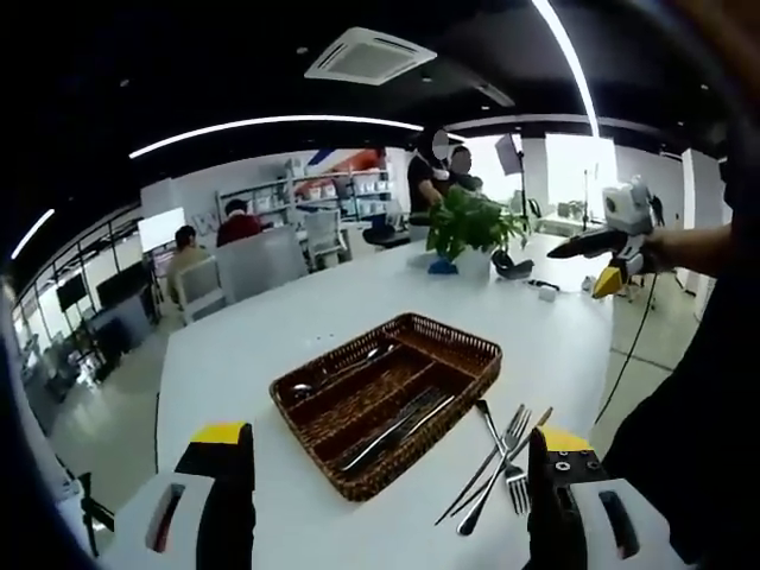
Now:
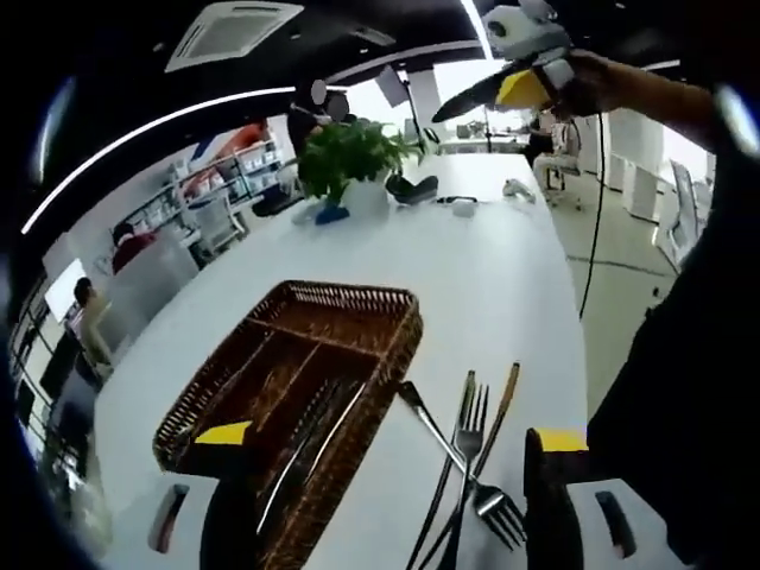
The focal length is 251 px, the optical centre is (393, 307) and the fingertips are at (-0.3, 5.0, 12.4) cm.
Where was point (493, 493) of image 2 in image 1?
[518, 472]
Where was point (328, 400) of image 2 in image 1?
[429, 397]
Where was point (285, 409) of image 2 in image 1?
[400, 394]
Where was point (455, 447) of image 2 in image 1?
[502, 442]
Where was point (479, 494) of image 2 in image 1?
[509, 470]
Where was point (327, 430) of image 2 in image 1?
[426, 414]
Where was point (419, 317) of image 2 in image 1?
[500, 364]
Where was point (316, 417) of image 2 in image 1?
[420, 404]
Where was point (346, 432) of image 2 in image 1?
[439, 417]
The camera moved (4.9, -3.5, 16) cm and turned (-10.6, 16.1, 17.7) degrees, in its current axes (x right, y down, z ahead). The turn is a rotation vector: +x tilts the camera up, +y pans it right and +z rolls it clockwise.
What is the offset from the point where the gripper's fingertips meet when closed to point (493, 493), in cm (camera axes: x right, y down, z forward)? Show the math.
Match in image 1: (518, 472)
Lens distortion: too large to triangulate
Depth by eye: about 14.5 cm
Right of the camera: about 7.8 cm
Down from the camera: about 14.6 cm
From the fingertips = (right, down, depth) - fingertips = (7.8, 14.6, 14.5) - (-0.3, 5.0, 12.4) = (8.1, 9.6, 2.1) cm
Between the fingers? no
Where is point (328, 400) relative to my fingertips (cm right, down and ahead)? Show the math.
Match in image 1: (429, 397)
Lens distortion: small
Without the rotation = (429, 397) rotated by (10.6, -16.1, -17.7) degrees = (376, 343)
Shift in y = 343 - 400 = -57 px
Pixels from centre = 343 - 307 = 36 px
Depth = (focal length * move down - pixels from centre * move ahead) / shift = (251 * (-3.5) - 36 * 16) / (-57) = (-878.5 - 576) / (-57) = -1454.5 / (-57) = 25.5 cm
Right of the camera: about -7.1 cm
Down from the camera: about 10.2 cm
From the fingertips = (right, down, depth) - fingertips = (-7.1, 10.2, 25.5) - (-0.3, 5.0, 12.4) = (-6.8, 5.2, 13.1) cm
Between the fingers? no
